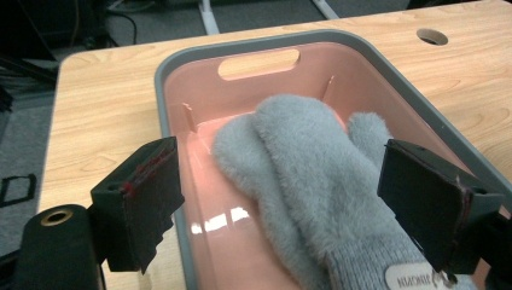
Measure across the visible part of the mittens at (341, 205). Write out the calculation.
Actual span ≈ 15.7 cm
Edge pixels: (270, 97), (387, 274)
Apparent span = sqrt((387 - 270)^2 + (274 - 97)^2) = 212 px
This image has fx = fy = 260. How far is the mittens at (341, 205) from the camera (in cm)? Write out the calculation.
Distance from the camera = focal length * actual span / apparent span = 260 * 15.7 / 212 = 19.3 cm
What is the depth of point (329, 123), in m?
0.214
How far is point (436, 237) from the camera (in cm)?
7.3
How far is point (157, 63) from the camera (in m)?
0.354
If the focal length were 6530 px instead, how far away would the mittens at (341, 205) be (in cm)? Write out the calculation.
Distance from the camera = focal length * actual span / apparent span = 6530 * 15.7 / 212 = 483.6 cm
